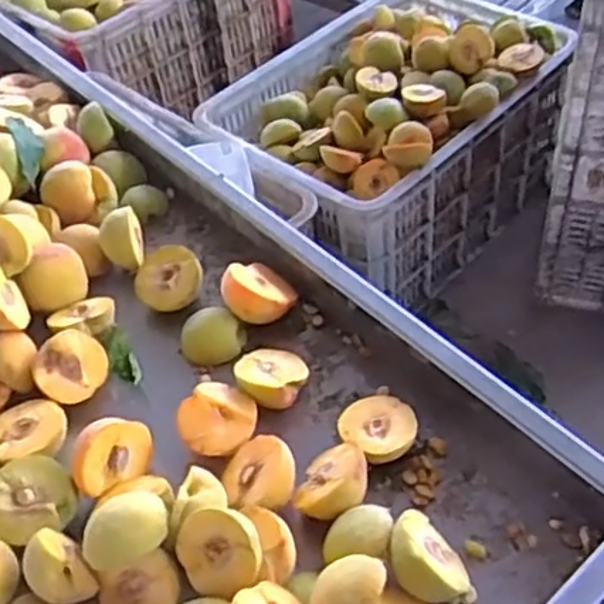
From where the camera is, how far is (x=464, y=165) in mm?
1147

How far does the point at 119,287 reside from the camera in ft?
2.627

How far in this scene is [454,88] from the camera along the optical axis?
3.761 feet

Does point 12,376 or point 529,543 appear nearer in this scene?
point 529,543

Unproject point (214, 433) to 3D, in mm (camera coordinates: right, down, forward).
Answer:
(-68, 103, 636)

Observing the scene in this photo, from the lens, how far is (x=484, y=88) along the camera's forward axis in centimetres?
111.5

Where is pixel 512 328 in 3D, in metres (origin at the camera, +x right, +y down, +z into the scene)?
(0.321, 0.040, 1.213)

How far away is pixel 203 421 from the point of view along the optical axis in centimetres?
64.2

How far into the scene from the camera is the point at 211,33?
153.9 cm

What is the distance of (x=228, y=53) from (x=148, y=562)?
1235mm

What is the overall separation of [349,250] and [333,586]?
67.4 cm

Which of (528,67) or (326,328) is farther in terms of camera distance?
(528,67)

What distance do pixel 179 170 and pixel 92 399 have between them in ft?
0.862

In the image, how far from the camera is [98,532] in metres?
0.541

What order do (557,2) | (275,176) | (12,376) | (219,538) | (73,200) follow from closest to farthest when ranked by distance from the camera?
(219,538), (12,376), (73,200), (275,176), (557,2)

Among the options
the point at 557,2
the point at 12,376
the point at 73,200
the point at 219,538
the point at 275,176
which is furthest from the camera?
the point at 557,2

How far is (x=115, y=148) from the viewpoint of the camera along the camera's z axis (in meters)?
0.913

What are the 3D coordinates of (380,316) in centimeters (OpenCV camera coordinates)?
(6.6, 1.3, 66.8)

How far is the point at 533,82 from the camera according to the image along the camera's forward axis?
119.6 cm

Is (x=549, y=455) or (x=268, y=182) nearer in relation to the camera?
(x=549, y=455)

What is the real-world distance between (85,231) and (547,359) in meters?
0.699

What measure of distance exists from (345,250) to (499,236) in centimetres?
37.0

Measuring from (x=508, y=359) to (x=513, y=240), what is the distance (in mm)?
271
